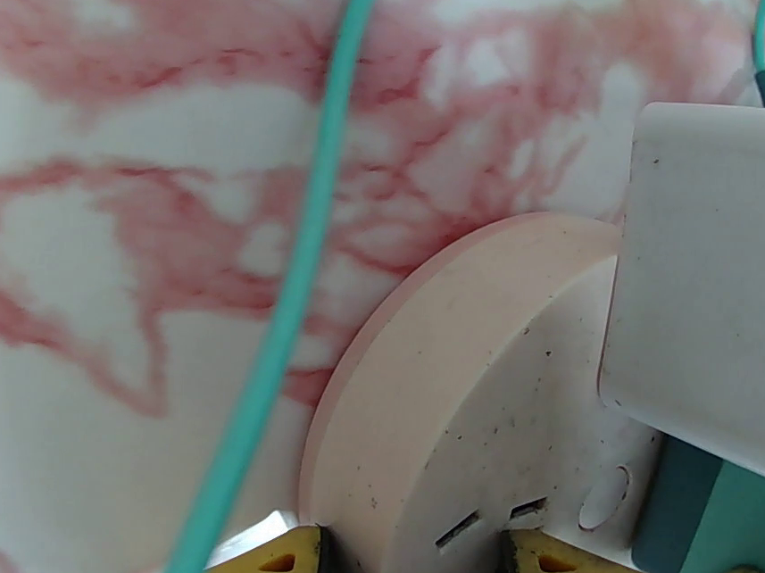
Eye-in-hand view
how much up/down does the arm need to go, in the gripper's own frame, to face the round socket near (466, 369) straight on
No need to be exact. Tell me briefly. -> Shift 33 mm up to line up.
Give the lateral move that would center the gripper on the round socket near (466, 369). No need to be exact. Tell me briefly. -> For the round socket near (466, 369): 12 mm to the right.
